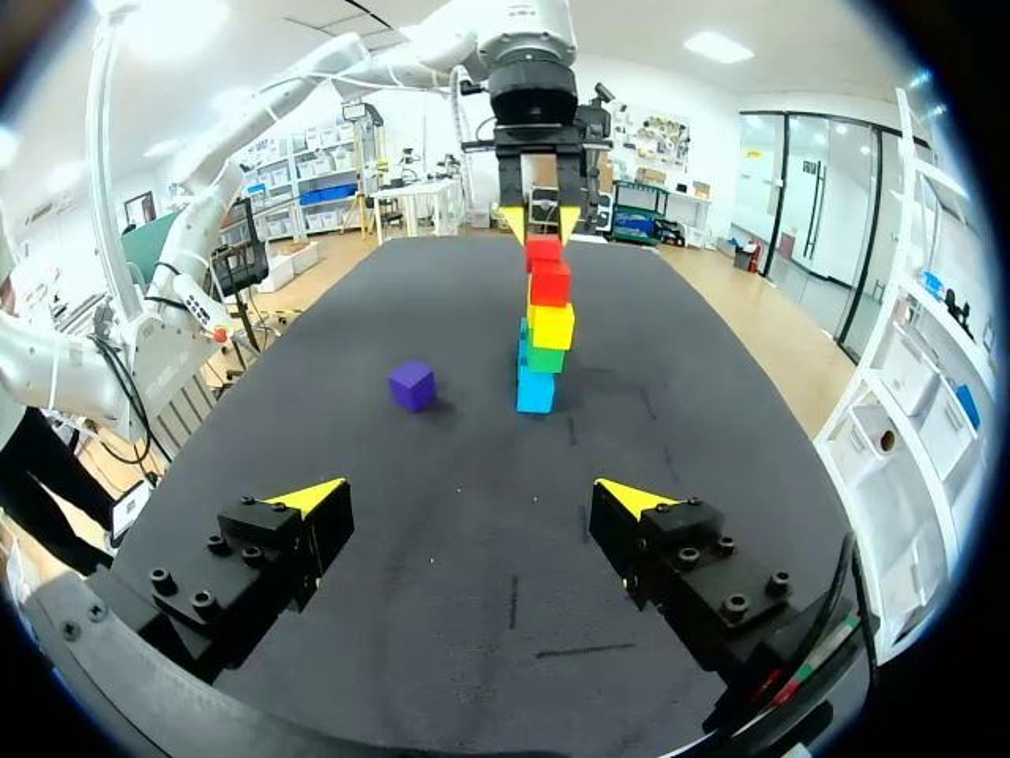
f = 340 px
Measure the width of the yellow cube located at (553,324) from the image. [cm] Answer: 3.4
